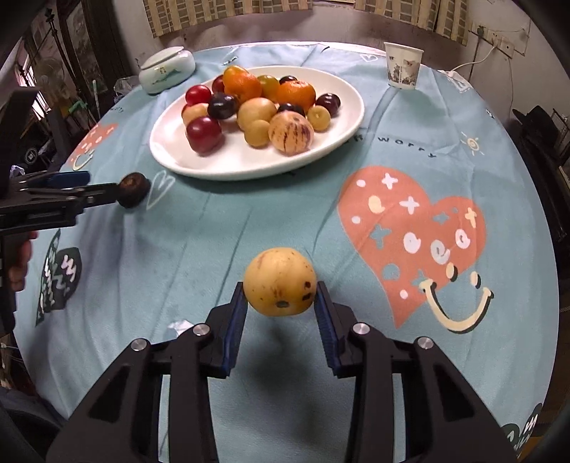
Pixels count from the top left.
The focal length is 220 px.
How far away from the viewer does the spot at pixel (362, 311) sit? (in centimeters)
I'd say 13.7 centimeters.
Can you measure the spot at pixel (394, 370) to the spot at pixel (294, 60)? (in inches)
That's roughly 19.5 inches.
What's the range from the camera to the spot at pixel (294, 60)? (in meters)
Roughly 0.347 meters from the viewpoint.
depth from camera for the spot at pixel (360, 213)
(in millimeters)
Looks like 170 millimeters.
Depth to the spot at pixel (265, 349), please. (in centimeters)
That's 13.2 centimeters.
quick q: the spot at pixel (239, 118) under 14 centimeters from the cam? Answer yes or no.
No
